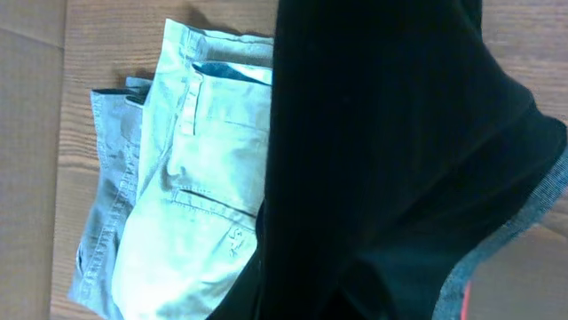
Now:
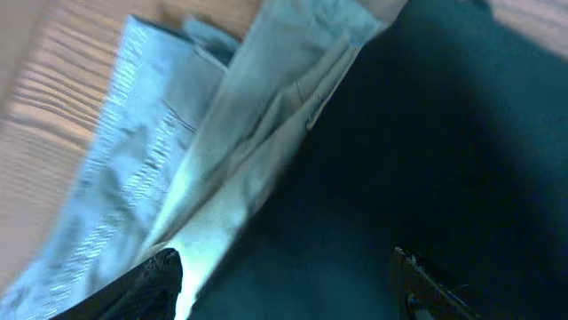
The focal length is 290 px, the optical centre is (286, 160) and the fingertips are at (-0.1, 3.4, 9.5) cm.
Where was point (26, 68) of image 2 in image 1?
[59, 134]
